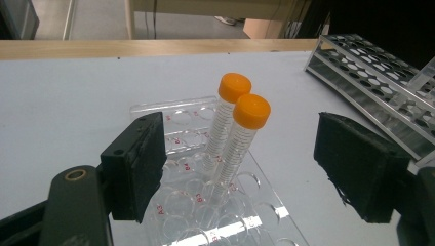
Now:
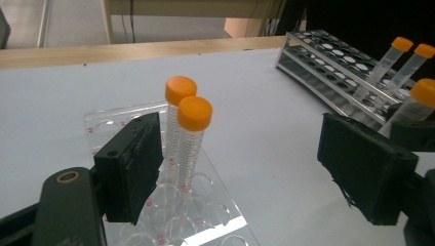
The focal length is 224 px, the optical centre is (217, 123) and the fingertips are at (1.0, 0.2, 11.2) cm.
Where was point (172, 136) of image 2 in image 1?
[218, 133]
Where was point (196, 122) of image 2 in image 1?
[254, 120]
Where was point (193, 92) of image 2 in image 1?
[248, 90]
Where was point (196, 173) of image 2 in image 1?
[242, 172]
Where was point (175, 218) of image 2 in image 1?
[224, 216]
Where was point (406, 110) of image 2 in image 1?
out of view
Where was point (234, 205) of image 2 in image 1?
[282, 206]
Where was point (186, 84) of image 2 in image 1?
[241, 82]
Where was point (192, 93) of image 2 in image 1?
[247, 91]
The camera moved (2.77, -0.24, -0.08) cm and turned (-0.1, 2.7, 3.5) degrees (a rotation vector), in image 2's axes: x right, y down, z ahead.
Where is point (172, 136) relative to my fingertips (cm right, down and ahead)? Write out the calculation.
Same point in image 1: (218, 133)
Lens distortion: small
Corrected for the turn = (218, 133) rotated by (0.1, -2.7, -3.5) degrees = (208, 133)
Disparity in x = 208 - 172 = 36 px
Pixels from centre = 208 - 217 = -9 px
Depth = (focal length * move right - pixels from centre * move ahead) / disparity = (224 * 2.77 - (-9) * (-0.08)) / 36 = (620.48 - 0.72) / 36 = 619.76 / 36 = 17.2 cm
Right of the camera = (x - centre x) * depth / focal length = (172 - 217) * 17.2 / 224 = -3.5 cm
Down from the camera = (y - centre y) * depth / focal length = (136 - 123) * 17.2 / 224 = 1.0 cm
From the fingertips = (right, down, depth) - fingertips = (-3.5, 1.0, 17.2) - (1.0, 0.2, 11.2) = (-4.5, 0.8, 6.0) cm
Between the fingers? no
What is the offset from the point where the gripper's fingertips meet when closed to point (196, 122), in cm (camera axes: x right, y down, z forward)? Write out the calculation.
Same point in image 1: (254, 120)
Lens distortion: small
Corrected for the turn = (254, 120) rotated by (0.1, -2.7, -3.5) degrees = (243, 118)
Disparity in x = 243 - 196 = 47 px
Pixels from centre = 243 - 217 = 26 px
Depth = (focal length * move right - pixels from centre * move ahead) / disparity = (224 * 2.77 - 26 * (-0.08)) / 47 = (620.48 - (-2.08)) / 47 = 622.56 / 47 = 13.2 cm
Right of the camera = (x - centre x) * depth / focal length = (196 - 217) * 13.2 / 224 = -1.2 cm
Down from the camera = (y - centre y) * depth / focal length = (122 - 123) * 13.2 / 224 = -0.1 cm
From the fingertips = (right, down, depth) - fingertips = (-1.2, -0.1, 13.2) - (1.0, 0.2, 11.2) = (-2.2, -0.3, 2.0) cm
Between the fingers? no
